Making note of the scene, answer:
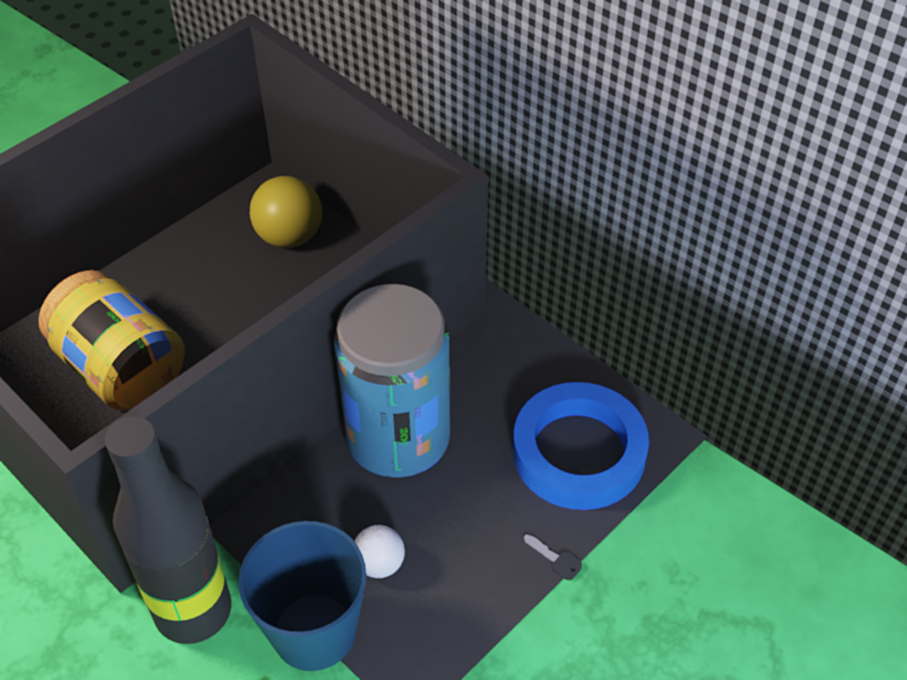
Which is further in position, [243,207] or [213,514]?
[243,207]

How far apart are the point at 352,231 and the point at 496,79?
0.351 m

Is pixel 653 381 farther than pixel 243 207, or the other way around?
pixel 653 381

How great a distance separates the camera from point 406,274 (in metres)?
0.988

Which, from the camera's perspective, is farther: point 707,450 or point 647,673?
point 707,450

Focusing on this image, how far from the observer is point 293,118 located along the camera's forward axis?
3.793 feet

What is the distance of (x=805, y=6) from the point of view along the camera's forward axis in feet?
3.590

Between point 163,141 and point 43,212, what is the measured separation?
126 millimetres

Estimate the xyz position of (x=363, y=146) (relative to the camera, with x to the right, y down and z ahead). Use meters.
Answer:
(-0.079, -0.170, 1.089)

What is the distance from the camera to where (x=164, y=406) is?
85.4 centimetres

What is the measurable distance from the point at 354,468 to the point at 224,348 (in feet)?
0.619

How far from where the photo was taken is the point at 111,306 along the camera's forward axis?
1021mm

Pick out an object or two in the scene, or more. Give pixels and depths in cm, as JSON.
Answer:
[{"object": "bottle", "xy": [166, 537], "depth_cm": 81.2}, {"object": "jar", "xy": [111, 339], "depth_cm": 100.1}]

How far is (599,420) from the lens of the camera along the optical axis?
105.0 centimetres

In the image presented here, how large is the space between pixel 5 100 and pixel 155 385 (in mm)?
457

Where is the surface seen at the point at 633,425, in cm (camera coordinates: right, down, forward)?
(14.8, 7.0, 101.7)

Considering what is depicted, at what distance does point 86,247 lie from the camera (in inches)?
44.28

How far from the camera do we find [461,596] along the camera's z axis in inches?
37.30
